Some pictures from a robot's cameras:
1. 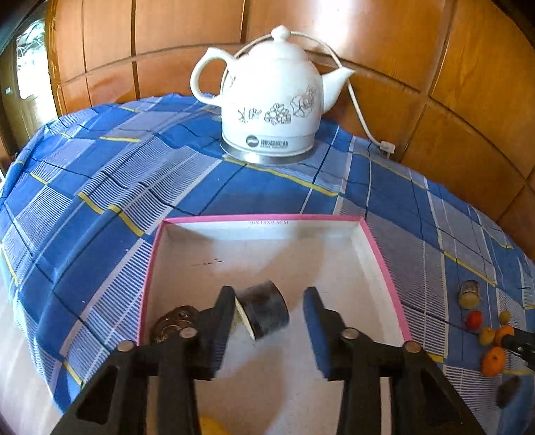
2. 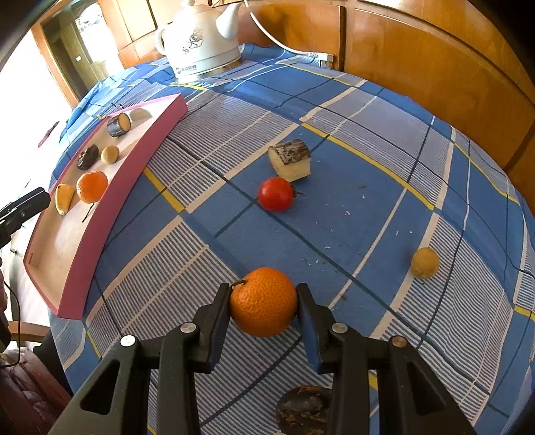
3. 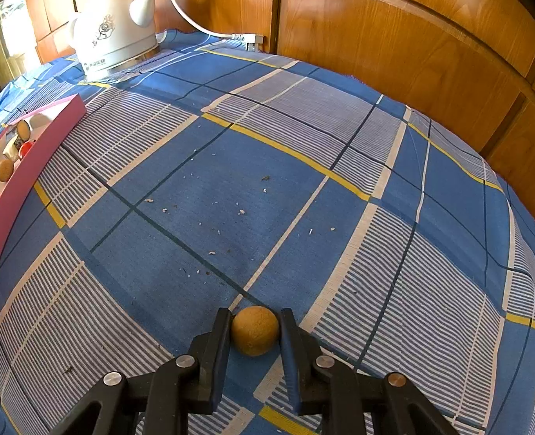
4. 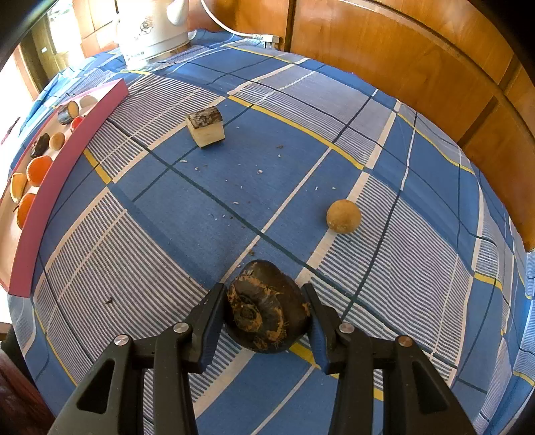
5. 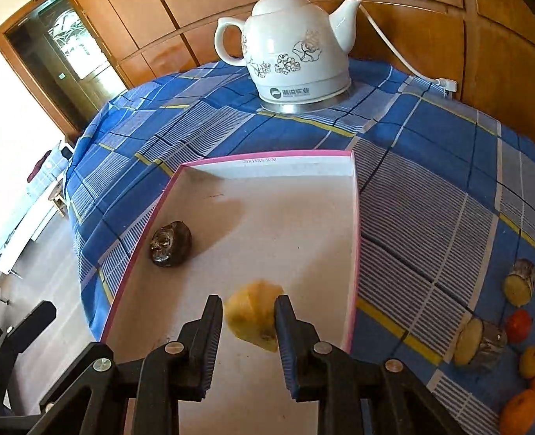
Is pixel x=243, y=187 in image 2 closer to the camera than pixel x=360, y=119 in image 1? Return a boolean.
True
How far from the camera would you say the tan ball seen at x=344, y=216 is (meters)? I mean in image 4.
0.13
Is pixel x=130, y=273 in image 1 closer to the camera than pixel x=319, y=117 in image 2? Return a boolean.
True
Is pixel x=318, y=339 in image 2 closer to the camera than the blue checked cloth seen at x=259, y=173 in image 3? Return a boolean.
True
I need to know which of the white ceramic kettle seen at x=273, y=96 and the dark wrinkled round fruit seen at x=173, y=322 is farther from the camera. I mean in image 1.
white ceramic kettle
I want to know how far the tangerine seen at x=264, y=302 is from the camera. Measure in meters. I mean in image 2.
0.10
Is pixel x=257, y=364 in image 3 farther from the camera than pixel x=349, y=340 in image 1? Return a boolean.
True
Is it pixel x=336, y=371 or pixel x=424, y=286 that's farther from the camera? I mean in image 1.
pixel x=424, y=286
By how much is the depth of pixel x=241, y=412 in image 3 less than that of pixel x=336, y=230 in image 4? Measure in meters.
0.05
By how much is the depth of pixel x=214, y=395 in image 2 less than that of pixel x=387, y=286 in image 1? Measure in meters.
0.05
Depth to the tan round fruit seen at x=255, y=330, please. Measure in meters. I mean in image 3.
0.10
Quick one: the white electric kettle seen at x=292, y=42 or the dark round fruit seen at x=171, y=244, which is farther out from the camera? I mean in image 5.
white electric kettle
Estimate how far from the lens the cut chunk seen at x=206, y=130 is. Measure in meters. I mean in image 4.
0.14
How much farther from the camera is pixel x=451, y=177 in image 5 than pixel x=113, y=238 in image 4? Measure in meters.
0.06
